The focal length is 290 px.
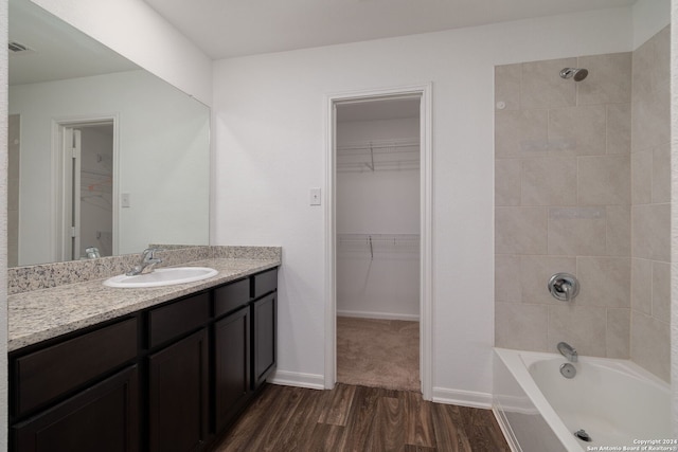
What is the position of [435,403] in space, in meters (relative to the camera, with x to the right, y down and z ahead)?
(0.61, 1.12, 1.85)

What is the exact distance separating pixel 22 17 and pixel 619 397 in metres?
3.26

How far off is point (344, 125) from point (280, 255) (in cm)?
214

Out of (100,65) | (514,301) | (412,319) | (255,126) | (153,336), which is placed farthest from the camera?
(412,319)

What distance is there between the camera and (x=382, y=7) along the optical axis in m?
1.66

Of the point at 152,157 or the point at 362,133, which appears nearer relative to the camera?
the point at 152,157

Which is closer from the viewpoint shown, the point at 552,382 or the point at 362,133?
the point at 552,382

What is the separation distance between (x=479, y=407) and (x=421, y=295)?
737mm

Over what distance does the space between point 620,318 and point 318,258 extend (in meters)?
1.80

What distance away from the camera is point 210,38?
6.44 feet

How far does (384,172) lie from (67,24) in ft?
9.21

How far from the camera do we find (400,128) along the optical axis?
3426 millimetres

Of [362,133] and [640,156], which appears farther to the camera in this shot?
[362,133]

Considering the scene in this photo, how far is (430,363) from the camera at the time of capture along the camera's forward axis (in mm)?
1878

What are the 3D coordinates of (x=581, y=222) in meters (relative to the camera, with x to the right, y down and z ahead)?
(1.40, -0.02, 1.70)

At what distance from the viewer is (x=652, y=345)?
4.98 ft

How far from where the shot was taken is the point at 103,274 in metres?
1.47

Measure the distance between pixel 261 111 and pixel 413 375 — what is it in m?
2.21

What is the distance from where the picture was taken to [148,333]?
1081 millimetres

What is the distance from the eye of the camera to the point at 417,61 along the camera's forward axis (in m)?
1.89

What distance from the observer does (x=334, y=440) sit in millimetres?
1524

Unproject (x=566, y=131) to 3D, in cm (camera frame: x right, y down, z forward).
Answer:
(132, -55, 171)

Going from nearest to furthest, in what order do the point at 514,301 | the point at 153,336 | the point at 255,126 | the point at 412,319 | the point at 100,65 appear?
the point at 153,336 → the point at 100,65 → the point at 514,301 → the point at 255,126 → the point at 412,319
